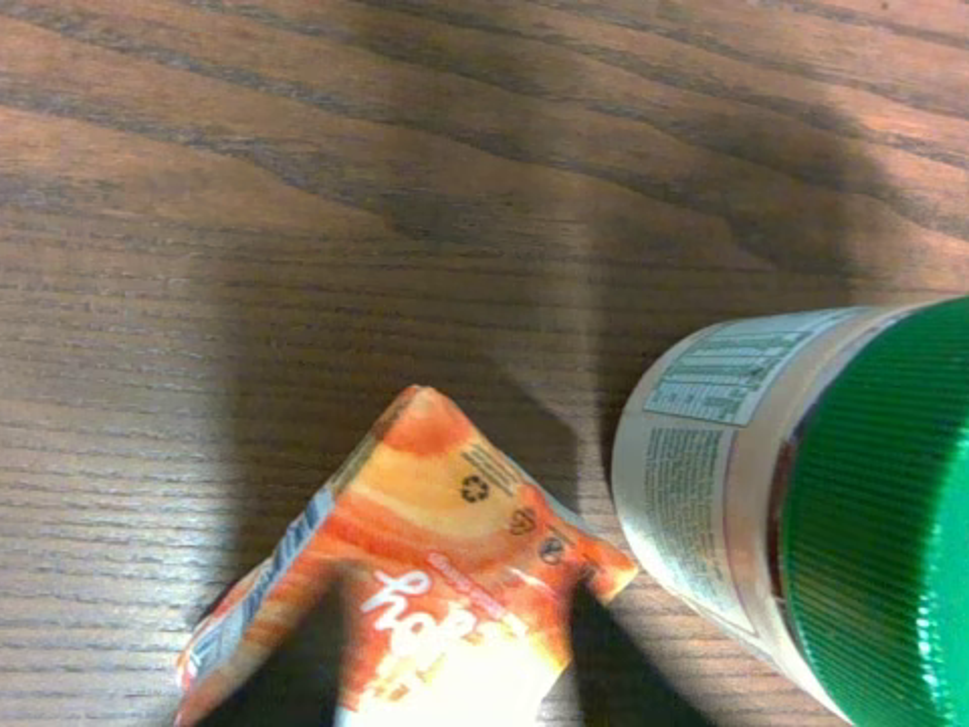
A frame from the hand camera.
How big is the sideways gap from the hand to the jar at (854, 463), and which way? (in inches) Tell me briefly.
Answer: 1.9 inches to the right, approximately.
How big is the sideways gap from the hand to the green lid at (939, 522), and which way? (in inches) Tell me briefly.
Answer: 2.1 inches to the right, approximately.
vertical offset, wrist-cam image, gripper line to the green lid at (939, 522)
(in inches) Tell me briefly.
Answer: Estimate: 1.0 inches up.
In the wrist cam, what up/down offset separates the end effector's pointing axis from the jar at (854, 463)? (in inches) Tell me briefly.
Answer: You need 1.1 inches up.
